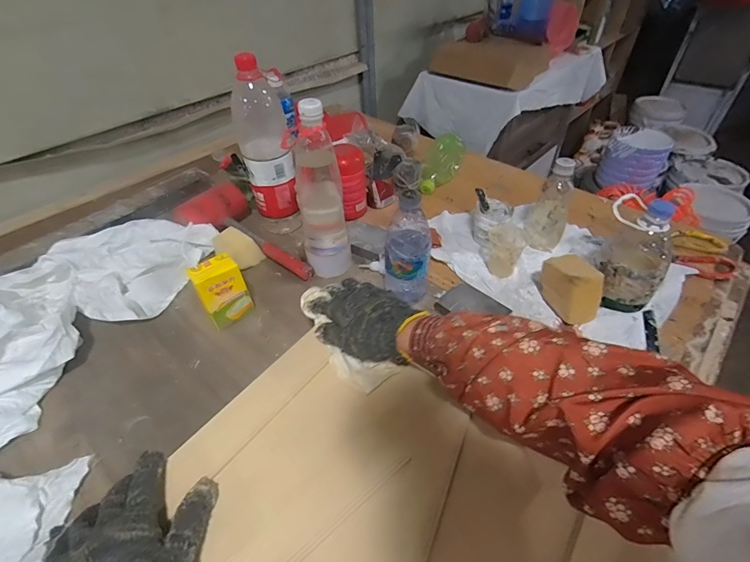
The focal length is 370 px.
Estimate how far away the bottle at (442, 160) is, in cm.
89.2
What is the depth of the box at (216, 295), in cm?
57.6
